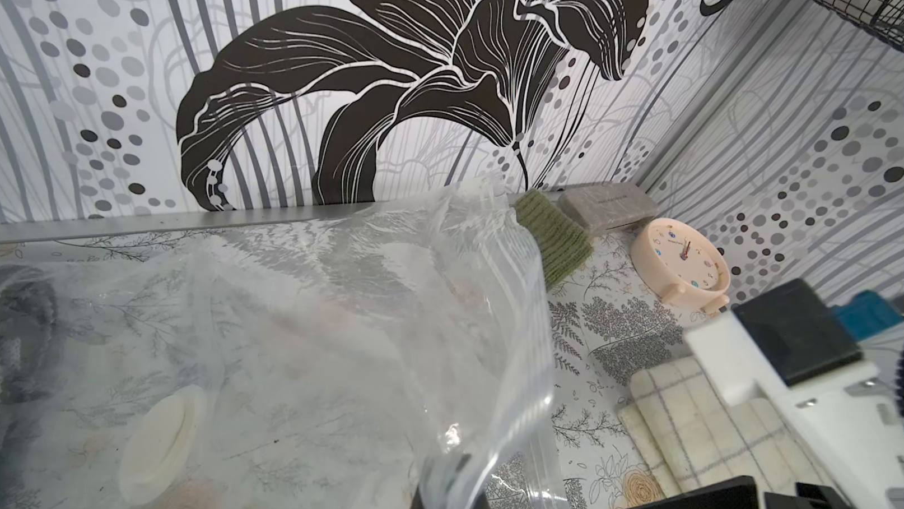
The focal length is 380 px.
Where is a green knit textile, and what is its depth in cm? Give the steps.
Pixel: (562, 239)
Edges: (536, 190), (571, 272)
Apparent size = √((571 − 536)² + (272 − 190)²) = 89 px
Actual size ≈ 10.8 cm
Distance = focal length × actual size ÷ apparent size = 380 × 10.8 ÷ 89 = 46.1 cm
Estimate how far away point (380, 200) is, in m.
0.49
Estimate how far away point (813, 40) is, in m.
0.46
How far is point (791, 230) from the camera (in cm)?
49.9
